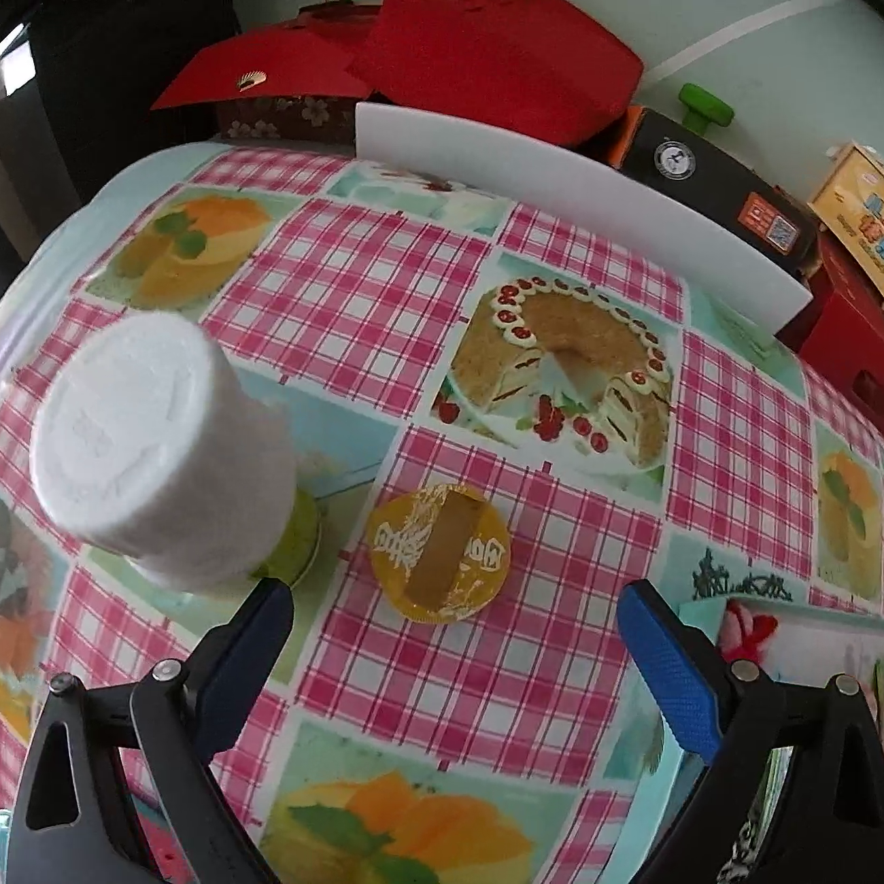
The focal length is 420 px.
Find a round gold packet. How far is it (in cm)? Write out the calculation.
Location: (402, 526)
Edges: (377, 578), (507, 529)
Size in pixels = √((507 - 377)² + (578 - 529)²) = 139 px
True size ≈ 4.9 cm
Depth = focal length × true size / size in pixels = 420 × 4.9 / 139 = 14.8 cm
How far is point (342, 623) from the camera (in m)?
0.143
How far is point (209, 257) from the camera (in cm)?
19.1
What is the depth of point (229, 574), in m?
0.088
